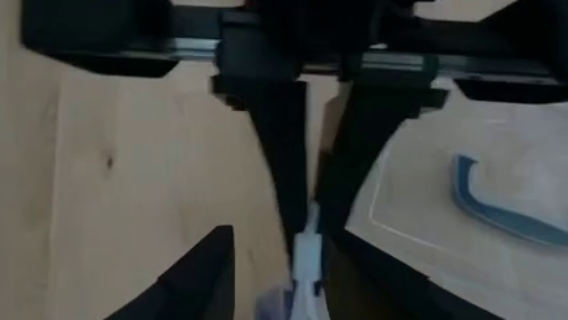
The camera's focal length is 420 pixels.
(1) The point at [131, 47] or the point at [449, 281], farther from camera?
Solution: The point at [449, 281] is the farther one.
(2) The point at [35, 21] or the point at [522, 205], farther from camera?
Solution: The point at [522, 205] is the farther one.
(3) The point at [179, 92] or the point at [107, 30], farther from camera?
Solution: The point at [179, 92] is the farther one.
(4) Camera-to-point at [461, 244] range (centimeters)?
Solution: Roughly 29.5 cm from the viewpoint.
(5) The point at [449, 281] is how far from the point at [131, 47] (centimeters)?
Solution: The distance is about 24.9 cm.
